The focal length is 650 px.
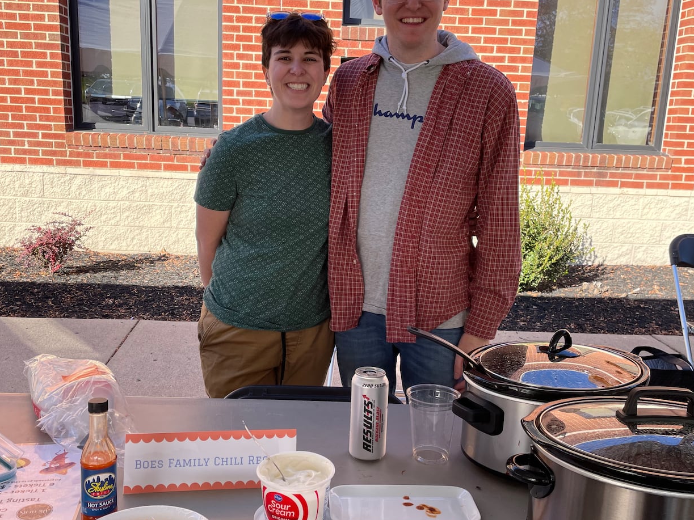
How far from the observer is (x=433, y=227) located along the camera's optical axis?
216 cm

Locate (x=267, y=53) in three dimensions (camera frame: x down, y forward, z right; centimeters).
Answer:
(-71, 220, -27)

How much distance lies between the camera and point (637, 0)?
692 cm

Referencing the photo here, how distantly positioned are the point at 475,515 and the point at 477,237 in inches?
42.6

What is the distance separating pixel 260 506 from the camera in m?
1.40

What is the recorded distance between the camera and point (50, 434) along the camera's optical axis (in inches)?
65.4

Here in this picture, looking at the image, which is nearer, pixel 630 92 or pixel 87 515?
pixel 87 515

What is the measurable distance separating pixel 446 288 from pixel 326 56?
35.2 inches

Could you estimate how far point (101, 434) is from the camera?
1.24 meters

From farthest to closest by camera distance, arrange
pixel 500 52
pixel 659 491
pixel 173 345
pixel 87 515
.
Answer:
pixel 500 52 > pixel 173 345 > pixel 87 515 > pixel 659 491

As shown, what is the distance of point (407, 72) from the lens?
2.26 m

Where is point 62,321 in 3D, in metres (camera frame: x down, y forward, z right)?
(0.47, 4.94, -2.19)

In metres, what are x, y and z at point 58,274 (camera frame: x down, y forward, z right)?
(0.14, 6.10, -2.75)

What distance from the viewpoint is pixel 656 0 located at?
6904 mm

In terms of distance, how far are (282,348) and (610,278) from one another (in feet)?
17.3

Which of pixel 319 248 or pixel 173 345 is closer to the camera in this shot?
pixel 319 248

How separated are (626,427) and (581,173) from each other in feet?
19.8

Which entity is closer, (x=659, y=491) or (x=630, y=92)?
(x=659, y=491)

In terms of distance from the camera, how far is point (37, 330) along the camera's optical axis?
4.71 meters

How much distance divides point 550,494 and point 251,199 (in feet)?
4.51

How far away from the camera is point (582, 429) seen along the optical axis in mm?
1175

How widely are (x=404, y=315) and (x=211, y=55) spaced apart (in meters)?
5.58

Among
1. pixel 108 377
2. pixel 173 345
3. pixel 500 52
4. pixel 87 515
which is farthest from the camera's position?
pixel 500 52
